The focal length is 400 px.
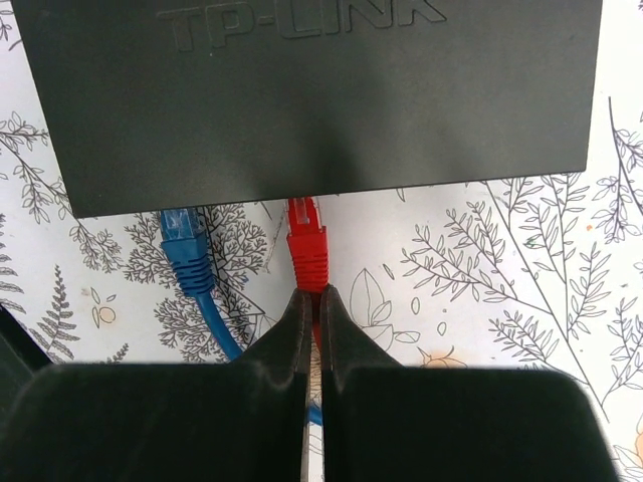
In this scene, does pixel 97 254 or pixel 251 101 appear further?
pixel 97 254

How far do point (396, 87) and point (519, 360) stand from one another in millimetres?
126

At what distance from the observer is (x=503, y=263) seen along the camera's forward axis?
15.3 cm

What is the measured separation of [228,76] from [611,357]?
184 millimetres

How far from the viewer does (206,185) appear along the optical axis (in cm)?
12.0

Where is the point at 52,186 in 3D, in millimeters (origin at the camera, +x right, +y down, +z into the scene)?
(-103, -23, 150)

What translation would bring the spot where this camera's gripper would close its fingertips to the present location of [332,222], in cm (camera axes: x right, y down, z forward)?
(0.5, -2.8, 0.1)

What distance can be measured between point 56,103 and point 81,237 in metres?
0.06

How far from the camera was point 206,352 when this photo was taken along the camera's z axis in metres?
0.17

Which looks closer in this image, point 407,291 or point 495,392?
point 495,392

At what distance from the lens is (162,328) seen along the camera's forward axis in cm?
16.8

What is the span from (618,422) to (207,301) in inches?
7.34

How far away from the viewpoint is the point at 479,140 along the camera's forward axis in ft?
0.37

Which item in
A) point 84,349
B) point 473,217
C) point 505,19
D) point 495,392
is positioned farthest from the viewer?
point 84,349

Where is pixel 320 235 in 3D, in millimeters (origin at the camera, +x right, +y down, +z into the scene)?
(0, -3, 133)

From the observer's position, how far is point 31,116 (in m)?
0.14

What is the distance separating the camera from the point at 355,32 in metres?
0.10

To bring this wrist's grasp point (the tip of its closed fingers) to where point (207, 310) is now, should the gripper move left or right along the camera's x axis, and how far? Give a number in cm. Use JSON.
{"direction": "left", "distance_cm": 4.2}

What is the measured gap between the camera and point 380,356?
8.3 cm

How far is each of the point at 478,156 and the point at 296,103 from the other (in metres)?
0.06

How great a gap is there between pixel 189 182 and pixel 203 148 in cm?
1.1

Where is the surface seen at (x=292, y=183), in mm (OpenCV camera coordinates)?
(-9, -19, 119)

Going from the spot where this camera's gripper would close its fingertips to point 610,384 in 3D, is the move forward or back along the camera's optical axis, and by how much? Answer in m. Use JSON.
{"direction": "forward", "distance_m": 0.019}

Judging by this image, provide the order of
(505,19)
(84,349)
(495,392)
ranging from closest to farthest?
(495,392) < (505,19) < (84,349)

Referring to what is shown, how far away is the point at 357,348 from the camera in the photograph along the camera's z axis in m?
0.09

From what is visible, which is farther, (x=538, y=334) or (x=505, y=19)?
(x=538, y=334)

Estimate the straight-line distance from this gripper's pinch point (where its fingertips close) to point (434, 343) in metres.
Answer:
0.06
